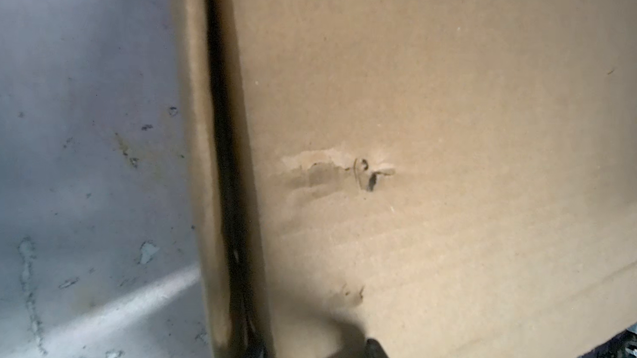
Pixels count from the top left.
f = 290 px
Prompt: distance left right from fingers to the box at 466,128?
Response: 5.5 cm right

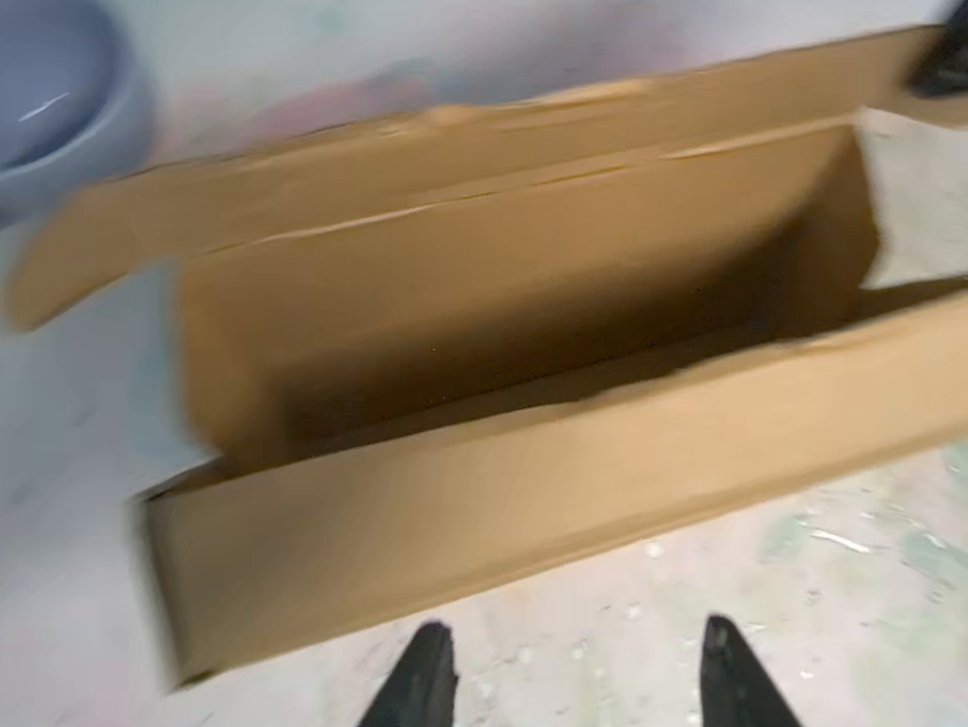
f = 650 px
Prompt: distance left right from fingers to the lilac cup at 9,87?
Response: 30.4 cm left

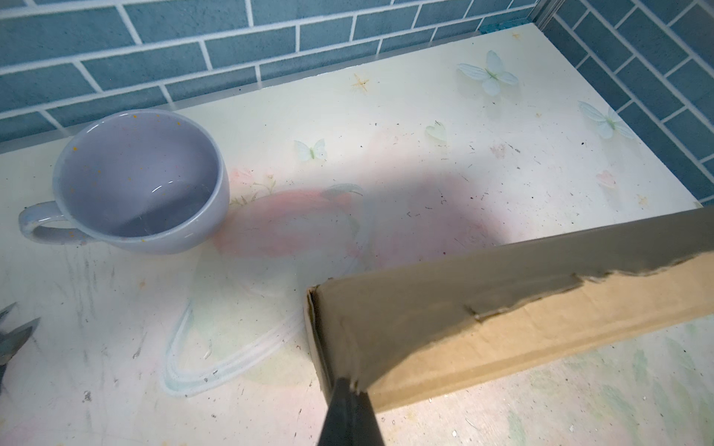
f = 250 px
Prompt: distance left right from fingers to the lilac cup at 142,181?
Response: 20.8 cm left

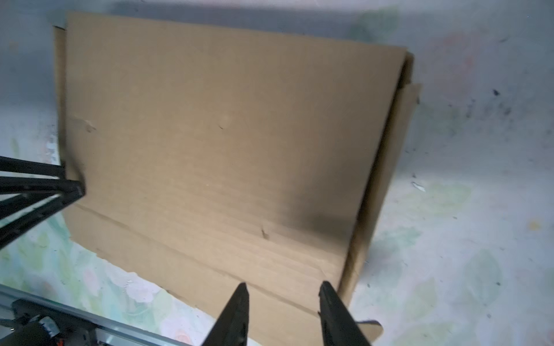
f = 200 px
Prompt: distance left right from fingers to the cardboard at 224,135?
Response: 3.8 cm left

